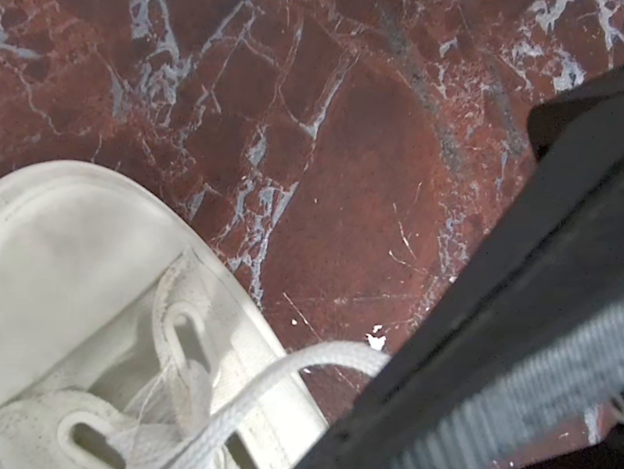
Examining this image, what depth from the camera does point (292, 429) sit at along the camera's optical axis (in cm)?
14.4

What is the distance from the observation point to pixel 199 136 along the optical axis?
214 mm

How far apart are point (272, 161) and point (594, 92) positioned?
0.453 feet

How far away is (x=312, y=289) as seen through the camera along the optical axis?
22.0cm

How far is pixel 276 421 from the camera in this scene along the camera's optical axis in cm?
14.2

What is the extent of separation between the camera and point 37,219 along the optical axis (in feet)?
0.424

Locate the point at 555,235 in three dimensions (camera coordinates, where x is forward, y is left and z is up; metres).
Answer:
(0.076, -0.031, -0.001)

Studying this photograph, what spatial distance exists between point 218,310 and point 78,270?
0.041 meters

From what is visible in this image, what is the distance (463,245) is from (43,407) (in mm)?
198

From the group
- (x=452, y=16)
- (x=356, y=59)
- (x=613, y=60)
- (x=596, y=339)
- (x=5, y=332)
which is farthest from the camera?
(x=613, y=60)

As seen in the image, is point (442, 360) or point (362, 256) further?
point (362, 256)

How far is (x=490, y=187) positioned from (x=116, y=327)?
0.203 meters

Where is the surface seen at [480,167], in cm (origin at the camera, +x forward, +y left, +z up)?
(27.8, -7.9, 2.9)

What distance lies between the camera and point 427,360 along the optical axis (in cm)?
7.4

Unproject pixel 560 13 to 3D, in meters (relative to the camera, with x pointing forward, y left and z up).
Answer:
(0.332, -0.134, 0.112)

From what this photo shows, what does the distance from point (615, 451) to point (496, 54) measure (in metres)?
0.240

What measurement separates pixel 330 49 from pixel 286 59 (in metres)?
0.024

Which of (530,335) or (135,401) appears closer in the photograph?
(530,335)

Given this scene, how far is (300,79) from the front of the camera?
0.243 meters

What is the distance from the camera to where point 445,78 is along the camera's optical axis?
281 millimetres

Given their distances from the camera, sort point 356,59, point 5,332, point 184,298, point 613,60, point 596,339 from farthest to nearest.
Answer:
point 613,60, point 356,59, point 184,298, point 5,332, point 596,339

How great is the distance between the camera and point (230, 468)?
0.129 m
